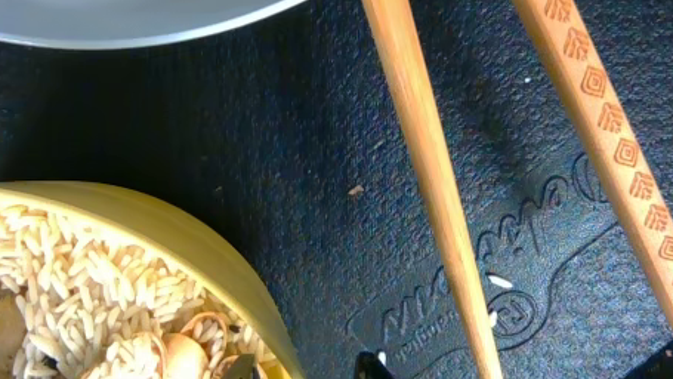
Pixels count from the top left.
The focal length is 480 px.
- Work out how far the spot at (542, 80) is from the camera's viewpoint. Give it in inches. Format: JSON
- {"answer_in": 4.6}
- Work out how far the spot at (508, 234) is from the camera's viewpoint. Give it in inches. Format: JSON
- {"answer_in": 5.0}
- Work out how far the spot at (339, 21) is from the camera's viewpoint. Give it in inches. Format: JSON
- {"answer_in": 4.3}
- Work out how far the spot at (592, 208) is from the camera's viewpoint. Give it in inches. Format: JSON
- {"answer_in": 4.9}
